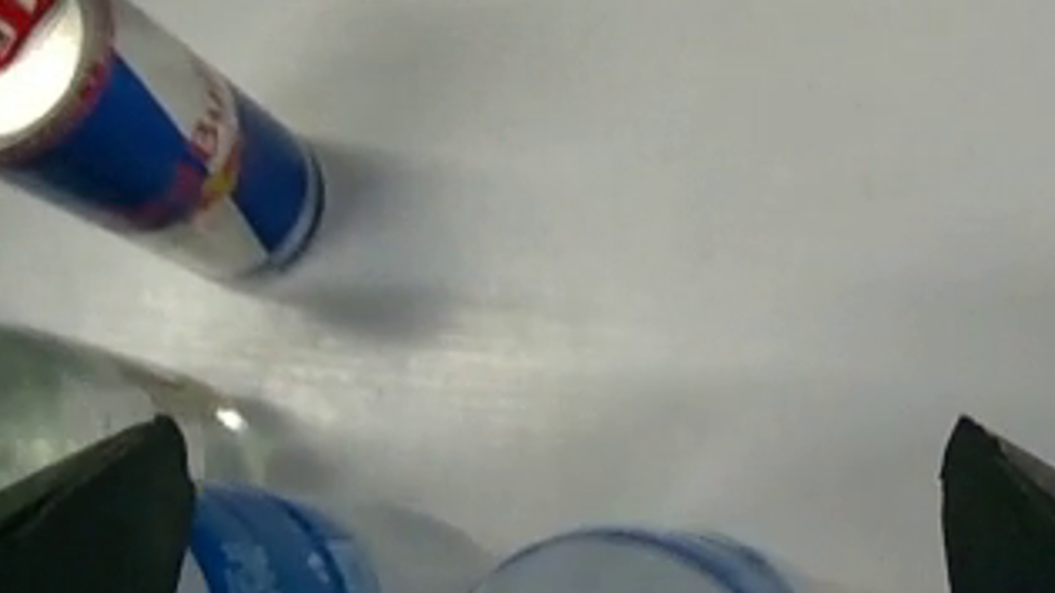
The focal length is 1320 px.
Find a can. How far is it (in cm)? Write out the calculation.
Position in the image: (31, 72)
Edge pixels: (65, 206), (152, 21)
Span in the image = √((152 − 65)² + (206 − 21)²) = 204 px
Real span ≈ 4.8 cm
Distance = focal length × real span / span in the image = 1320 × 4.8 / 204 = 31.1 cm
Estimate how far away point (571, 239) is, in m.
0.39
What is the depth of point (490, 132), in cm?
40.3
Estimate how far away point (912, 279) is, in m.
0.37
